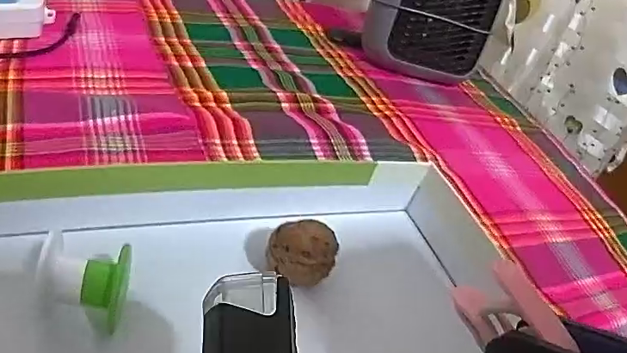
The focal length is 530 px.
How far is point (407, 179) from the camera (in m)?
0.268
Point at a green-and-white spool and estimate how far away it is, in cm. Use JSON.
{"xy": [96, 280], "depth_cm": 18.1}
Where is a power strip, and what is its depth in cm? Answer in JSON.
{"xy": [5, 11], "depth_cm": 31.8}
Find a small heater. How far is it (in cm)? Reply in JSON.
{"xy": [436, 13], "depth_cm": 38.7}
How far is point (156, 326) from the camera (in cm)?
20.1
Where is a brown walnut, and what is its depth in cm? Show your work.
Position in the image: (303, 251)
Edges: (266, 248), (337, 257)
Apparent size = √((337 − 266)² + (257 − 248)²) = 72 px
Real size ≈ 3.0 cm
Distance from the camera = focal length × real size ÷ apparent size = 530 × 3.0 ÷ 72 = 22.1 cm
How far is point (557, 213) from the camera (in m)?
0.344
